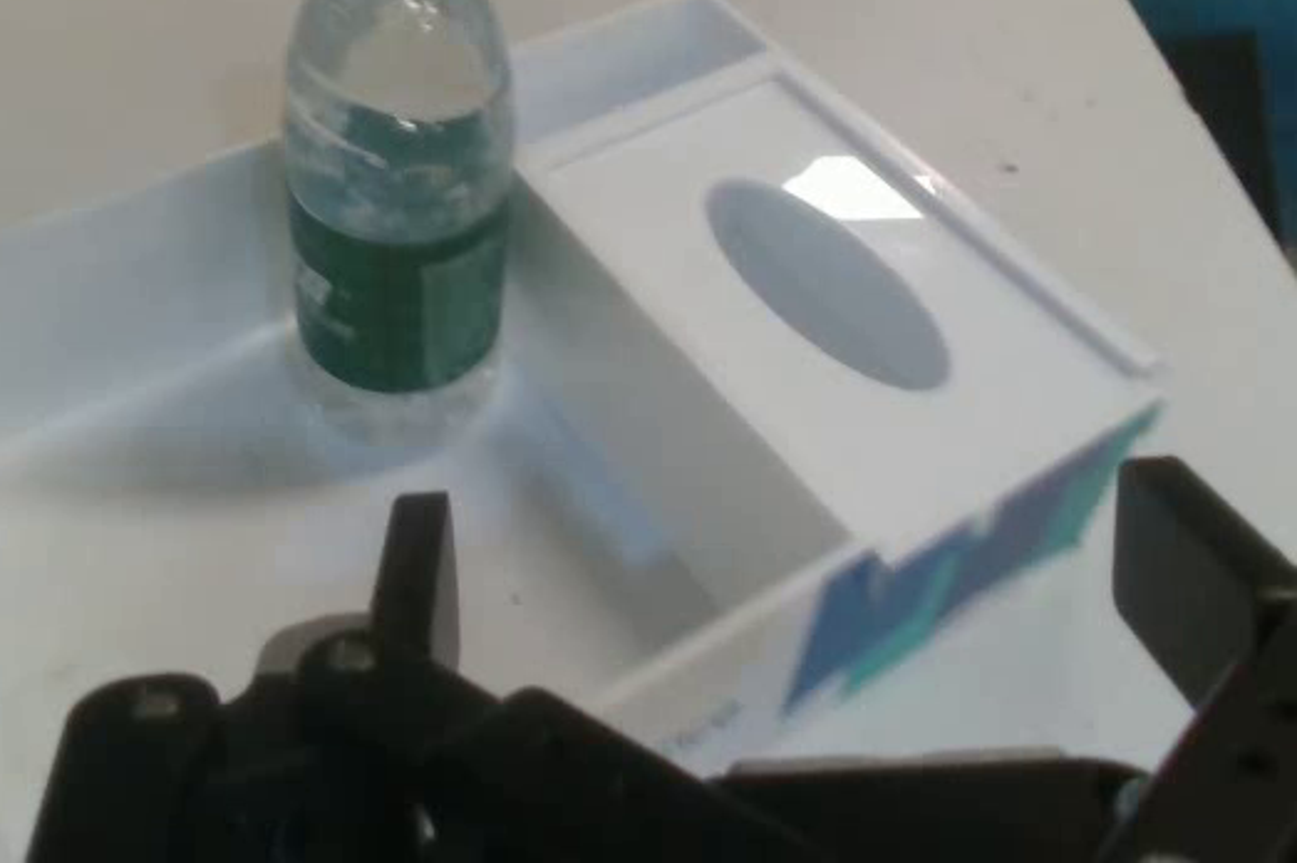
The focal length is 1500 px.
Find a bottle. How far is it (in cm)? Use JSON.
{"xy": [400, 100], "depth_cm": 35.9}
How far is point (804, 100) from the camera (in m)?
0.465
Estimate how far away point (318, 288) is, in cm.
40.3
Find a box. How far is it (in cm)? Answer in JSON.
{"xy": [715, 522], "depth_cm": 40.1}
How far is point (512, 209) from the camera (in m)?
0.438
